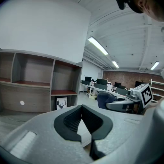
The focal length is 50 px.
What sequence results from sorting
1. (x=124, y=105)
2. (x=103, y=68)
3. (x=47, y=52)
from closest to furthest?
(x=124, y=105), (x=47, y=52), (x=103, y=68)

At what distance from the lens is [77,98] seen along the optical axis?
0.493 m

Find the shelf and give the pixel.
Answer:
(32,83)

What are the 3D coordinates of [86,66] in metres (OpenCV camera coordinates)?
(0.391, -1.288, 3.965)

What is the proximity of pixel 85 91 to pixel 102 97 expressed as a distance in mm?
4141

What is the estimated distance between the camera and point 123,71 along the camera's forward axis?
379.9cm

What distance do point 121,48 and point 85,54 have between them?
2.196 meters

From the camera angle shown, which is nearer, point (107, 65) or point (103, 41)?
point (103, 41)

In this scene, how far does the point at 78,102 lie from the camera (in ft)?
7.415

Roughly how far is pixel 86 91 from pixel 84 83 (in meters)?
1.046

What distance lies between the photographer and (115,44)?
5.136ft

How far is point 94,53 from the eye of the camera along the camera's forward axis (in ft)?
9.106

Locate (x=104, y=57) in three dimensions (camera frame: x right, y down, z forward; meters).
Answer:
(1.543, -1.701, 2.967)

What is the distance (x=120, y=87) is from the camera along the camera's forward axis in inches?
84.97

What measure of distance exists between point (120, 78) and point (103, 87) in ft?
10.547

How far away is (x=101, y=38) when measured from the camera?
1487 millimetres

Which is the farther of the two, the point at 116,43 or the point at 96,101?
the point at 96,101

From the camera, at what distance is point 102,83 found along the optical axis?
246.2cm
